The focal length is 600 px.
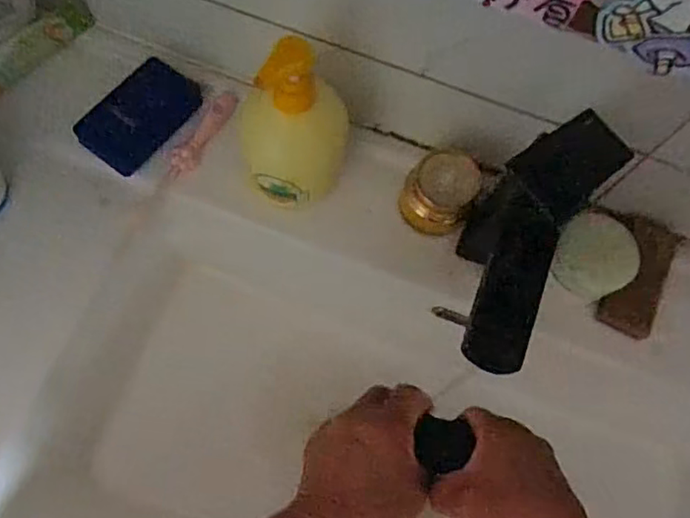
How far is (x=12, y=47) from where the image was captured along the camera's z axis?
0.500 meters

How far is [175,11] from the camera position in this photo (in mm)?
500

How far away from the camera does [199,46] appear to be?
0.510 m

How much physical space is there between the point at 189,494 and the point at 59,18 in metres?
0.479

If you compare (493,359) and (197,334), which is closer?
(493,359)

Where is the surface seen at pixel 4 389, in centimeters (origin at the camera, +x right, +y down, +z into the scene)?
(-27.3, 10.4, 46.1)

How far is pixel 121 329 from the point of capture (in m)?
0.532

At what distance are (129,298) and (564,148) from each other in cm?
37.9

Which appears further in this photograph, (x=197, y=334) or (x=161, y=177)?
(x=197, y=334)

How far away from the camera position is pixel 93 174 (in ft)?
1.621

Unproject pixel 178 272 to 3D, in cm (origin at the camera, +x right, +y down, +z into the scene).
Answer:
(-15.9, 1.3, 55.7)

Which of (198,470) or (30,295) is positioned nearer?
(30,295)

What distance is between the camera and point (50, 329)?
0.479 metres

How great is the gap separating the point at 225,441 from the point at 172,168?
29.8cm

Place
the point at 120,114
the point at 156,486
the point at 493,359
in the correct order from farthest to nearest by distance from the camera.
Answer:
1. the point at 156,486
2. the point at 120,114
3. the point at 493,359

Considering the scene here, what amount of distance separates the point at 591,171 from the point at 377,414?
214 millimetres

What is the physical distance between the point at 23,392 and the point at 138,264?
0.457 ft

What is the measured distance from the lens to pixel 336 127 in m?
0.474

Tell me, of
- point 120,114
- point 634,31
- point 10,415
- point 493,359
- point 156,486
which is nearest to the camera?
point 634,31

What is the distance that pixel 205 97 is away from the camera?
1.753ft

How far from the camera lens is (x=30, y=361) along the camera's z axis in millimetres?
471

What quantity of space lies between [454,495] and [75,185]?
15.00 inches

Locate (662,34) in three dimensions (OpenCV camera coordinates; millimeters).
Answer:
(117, -83, 227)
